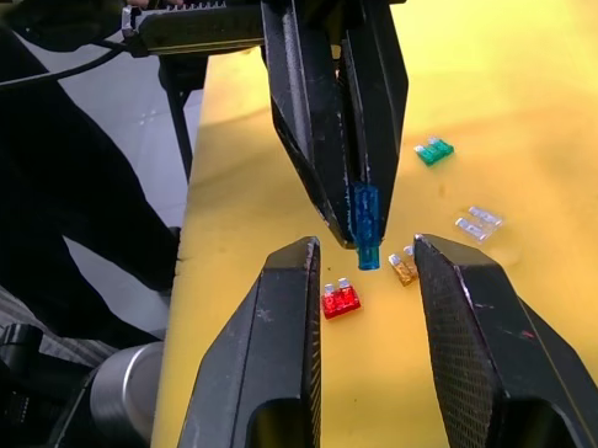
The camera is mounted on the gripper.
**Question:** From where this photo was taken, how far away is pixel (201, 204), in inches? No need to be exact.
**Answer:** About 13 in.

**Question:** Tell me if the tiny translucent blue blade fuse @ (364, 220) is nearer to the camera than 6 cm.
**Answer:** No.

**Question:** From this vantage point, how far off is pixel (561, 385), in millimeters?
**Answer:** It's about 60 mm away.

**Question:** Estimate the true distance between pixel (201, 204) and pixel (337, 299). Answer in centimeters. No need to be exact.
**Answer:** Close to 13 cm.

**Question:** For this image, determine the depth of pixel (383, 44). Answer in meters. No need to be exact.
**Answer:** About 0.12 m from the camera.

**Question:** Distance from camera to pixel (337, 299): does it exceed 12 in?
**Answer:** No.

